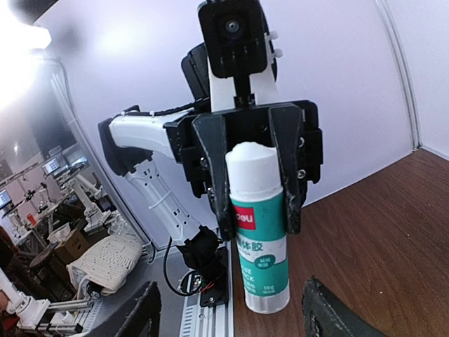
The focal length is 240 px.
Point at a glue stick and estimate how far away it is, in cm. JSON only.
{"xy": [251, 161], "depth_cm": 8.7}
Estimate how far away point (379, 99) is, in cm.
62.2
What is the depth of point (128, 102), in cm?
61.3
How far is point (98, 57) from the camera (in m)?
0.562
